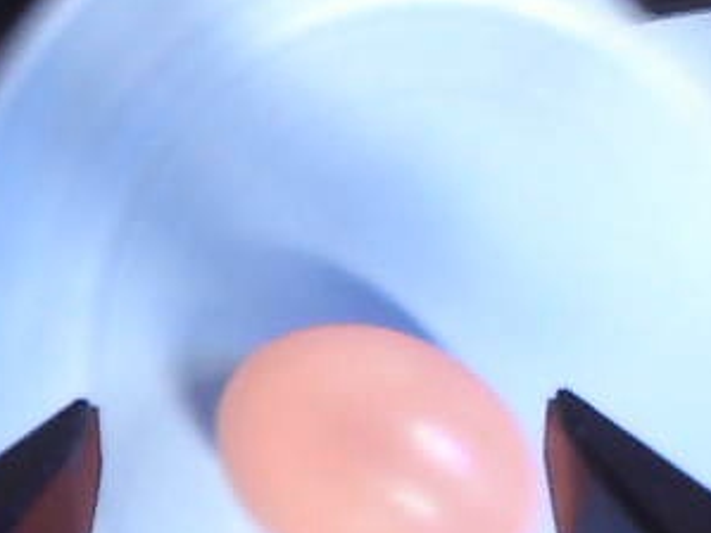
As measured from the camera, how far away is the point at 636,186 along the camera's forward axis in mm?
239

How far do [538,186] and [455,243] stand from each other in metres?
0.023

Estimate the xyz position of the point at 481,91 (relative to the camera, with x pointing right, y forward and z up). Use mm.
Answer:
(29, 242, 40)

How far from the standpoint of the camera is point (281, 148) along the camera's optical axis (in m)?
0.248

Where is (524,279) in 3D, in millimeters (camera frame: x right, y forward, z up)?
(37, 241, -3)

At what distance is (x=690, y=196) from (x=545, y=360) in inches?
1.89

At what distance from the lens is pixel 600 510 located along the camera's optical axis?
0.108m

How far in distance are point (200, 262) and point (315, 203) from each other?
1.15 inches

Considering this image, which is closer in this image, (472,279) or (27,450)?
(27,450)

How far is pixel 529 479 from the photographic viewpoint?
21.2 cm

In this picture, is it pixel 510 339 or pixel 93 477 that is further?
pixel 510 339

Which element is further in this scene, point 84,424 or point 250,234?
point 250,234

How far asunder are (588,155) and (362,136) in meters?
0.051

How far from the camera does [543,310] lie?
0.241m

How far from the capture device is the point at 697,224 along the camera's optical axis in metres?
0.238

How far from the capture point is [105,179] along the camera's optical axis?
0.786 feet

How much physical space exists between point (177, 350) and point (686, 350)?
0.112m

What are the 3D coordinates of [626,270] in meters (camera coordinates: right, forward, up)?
(0.060, 0.241, -0.001)

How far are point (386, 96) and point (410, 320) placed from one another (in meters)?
0.051

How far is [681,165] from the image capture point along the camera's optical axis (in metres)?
0.236

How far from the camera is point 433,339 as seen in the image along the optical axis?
0.242 metres
